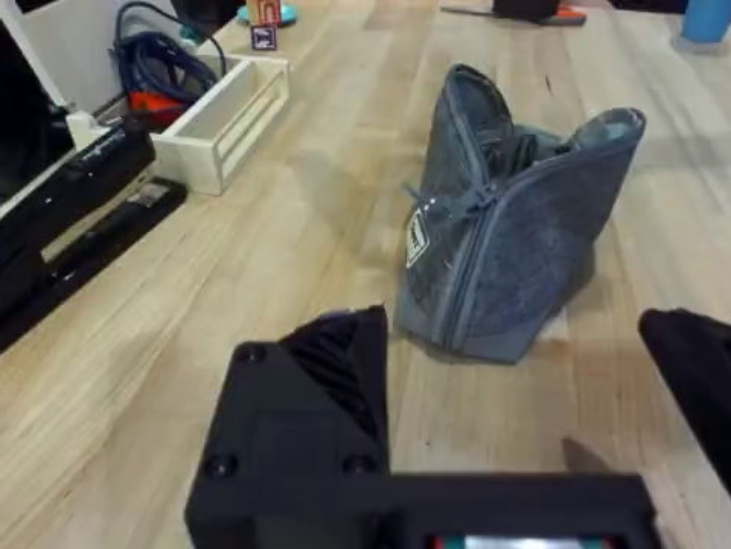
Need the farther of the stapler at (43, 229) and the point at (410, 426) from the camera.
The stapler at (43, 229)

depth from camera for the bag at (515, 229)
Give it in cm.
28.0 cm

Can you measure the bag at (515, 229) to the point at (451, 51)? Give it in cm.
48.8 cm

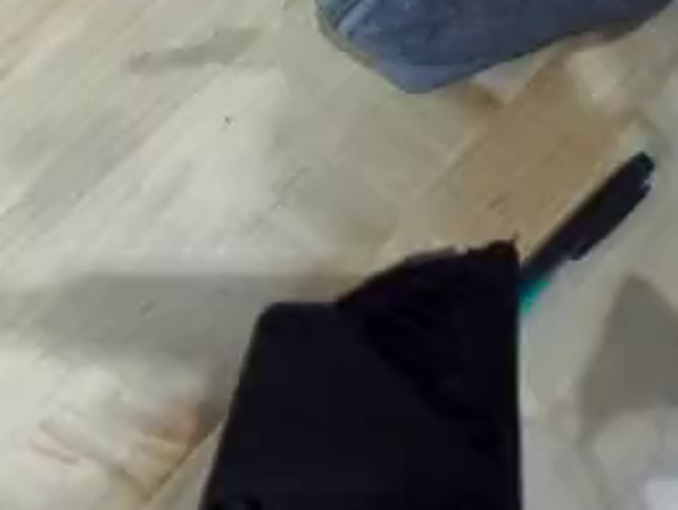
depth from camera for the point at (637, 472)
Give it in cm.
37.4 cm

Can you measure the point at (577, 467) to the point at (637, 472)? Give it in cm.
2.6 cm

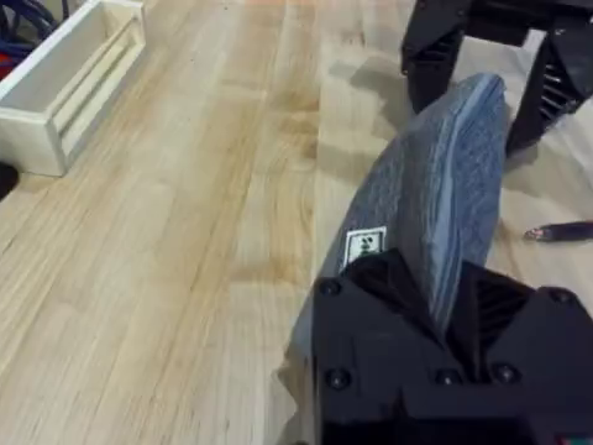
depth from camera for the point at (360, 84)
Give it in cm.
42.4 cm

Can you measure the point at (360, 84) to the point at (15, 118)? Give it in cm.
28.2 cm

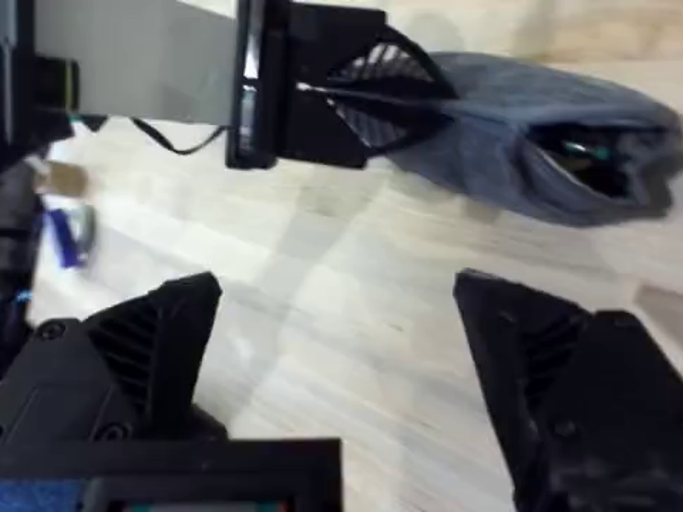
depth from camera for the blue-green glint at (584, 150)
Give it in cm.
28.5 cm

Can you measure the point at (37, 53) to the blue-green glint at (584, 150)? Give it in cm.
26.6 cm

